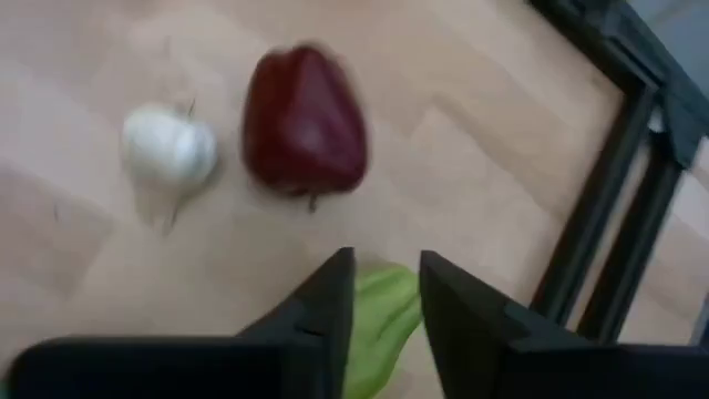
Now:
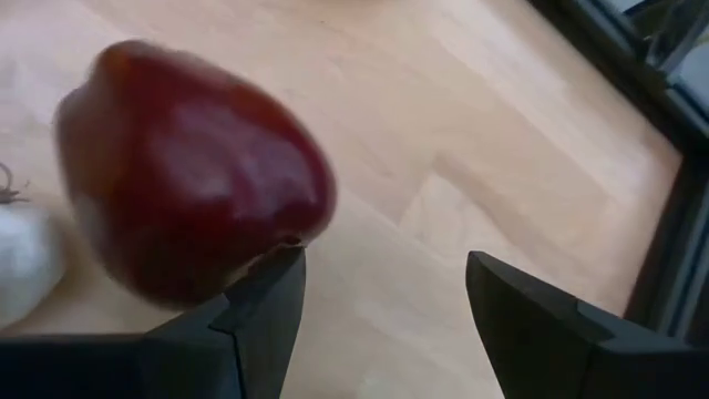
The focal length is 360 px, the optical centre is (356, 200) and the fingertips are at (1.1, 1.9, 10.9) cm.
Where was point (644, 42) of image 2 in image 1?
[585, 4]
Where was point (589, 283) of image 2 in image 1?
[550, 186]
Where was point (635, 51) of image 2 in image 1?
[579, 12]
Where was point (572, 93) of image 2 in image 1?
[534, 47]
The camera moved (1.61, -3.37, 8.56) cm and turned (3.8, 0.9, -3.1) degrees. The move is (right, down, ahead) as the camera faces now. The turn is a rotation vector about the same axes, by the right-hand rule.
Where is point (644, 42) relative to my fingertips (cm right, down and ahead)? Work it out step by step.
Match in image 1: (585, 4)
Lens distortion: small
With the camera's turn undone = (585, 4) rotated by (-3.8, -0.9, 3.1) degrees = (579, 47)
Parallax in x = 579 - 644 = -65 px
Pixels from centre = 579 - 356 = 223 px
Depth = (focal length * move right - pixels from centre * move ahead) / parallax = (360 * 1.61 - 223 * 8.56) / (-65) = (579.6 - 1908.88) / (-65) = -1329.28 / (-65) = 20.5 cm
Right of the camera ≈ 16.6 cm
Down from the camera ≈ -9.1 cm
Offset = (right, down, depth) - fingertips = (16.6, -9.1, 20.5) - (1.1, 1.9, 10.9) = (15.5, -11.0, 9.6) cm
If I closed now, would that point be between the fingertips? no
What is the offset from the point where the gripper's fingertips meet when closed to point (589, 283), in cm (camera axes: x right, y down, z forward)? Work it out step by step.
Match in image 1: (550, 186)
Lens distortion: small
With the camera's turn undone = (550, 186) rotated by (-3.8, -0.9, 3.1) degrees = (543, 220)
Parallax in y = 220 - 283 = -63 px
Pixels from centre = 220 - 200 = 20 px
Depth = (focal length * move down - pixels from centre * move ahead) / parallax = (360 * (-3.37) - 20 * 8.56) / (-63) = (-1213.2 - 171.2) / (-63) = -1384.4 / (-63) = 22.0 cm
Right of the camera ≈ 14.5 cm
Down from the camera ≈ 5.1 cm
Offset = (right, down, depth) - fingertips = (14.5, 5.1, 22.0) - (1.1, 1.9, 10.9) = (13.4, 3.2, 11.1) cm
If I closed now, would that point be between the fingertips? no
